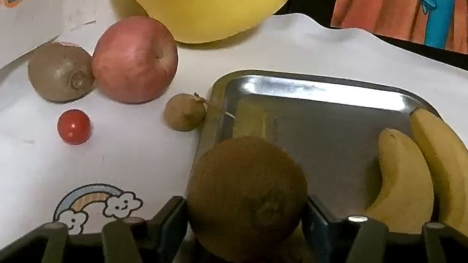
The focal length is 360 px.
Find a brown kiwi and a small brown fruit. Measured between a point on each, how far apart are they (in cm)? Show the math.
Brown kiwi: at (248, 198), depth: about 13.2 cm
Small brown fruit: at (184, 111), depth: about 25.6 cm
Gap across the image: about 5.6 cm
Depth gap = 25.6 - 13.2 = 12.4 cm
Straight-line distance = sqrt(gap across the image^2 + depth gap^2) = sqrt(5.6^2 + 12.4^2) = 13.6 cm
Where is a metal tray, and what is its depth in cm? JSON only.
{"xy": [319, 96], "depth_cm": 32.4}
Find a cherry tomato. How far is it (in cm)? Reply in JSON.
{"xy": [74, 125], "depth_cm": 22.9}
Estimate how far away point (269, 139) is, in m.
0.269
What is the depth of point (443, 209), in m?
0.189
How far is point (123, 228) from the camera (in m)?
0.100
